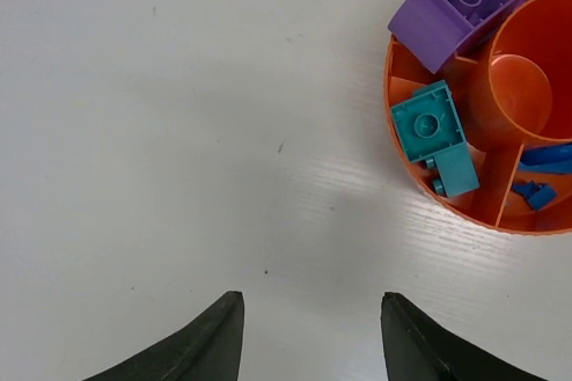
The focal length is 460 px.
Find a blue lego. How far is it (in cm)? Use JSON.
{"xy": [429, 125], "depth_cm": 24.2}
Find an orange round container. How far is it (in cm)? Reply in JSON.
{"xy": [564, 56], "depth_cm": 23.8}
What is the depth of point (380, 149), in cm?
31.6
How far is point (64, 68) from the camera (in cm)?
33.7
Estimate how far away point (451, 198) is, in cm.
27.6
